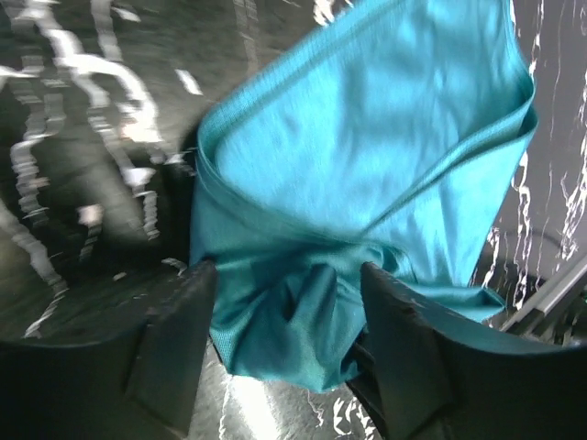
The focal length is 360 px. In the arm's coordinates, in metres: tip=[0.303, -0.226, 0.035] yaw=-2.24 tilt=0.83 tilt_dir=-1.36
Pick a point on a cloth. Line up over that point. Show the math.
Cloth: at (376, 146)
Where the gripper would land: (277, 262)
Offset right in the picture ≈ 0.065 m
Offset up in the picture ≈ 0.048 m
Picture right, in the arm's axes = (cos(yaw), sin(yaw)) = (cos(-2.24), sin(-2.24)) = (-0.620, -0.784)
Picture up, in the arm's axes = (-sin(yaw), cos(yaw)) = (0.784, -0.620)
Move = offset right * picture right + offset up * picture up = 0.065 * (-0.620, -0.784) + 0.048 * (0.784, -0.620) = (-0.003, -0.081) m
Goal = tip + move = (0.303, -0.226) + (-0.003, -0.081) = (0.300, -0.307) m
Length of the move = sqrt((-0.003)^2 + (-0.081)^2) = 0.081 m
Lined up before the move (within 0.02 m)? 0.081 >= 0.02, so no
